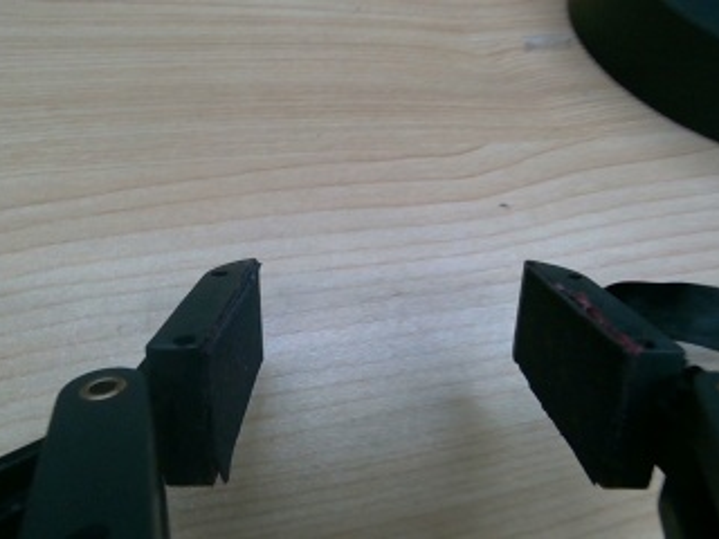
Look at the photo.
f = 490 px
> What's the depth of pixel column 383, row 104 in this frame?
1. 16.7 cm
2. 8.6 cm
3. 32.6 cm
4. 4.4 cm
1
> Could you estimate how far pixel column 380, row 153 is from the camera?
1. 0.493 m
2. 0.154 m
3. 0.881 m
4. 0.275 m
2
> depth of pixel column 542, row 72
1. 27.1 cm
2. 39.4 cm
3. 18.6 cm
3
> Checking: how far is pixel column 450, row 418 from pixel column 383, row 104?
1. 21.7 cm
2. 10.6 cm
2
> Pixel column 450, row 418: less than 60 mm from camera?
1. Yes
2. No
2
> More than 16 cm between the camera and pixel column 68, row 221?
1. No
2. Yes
1
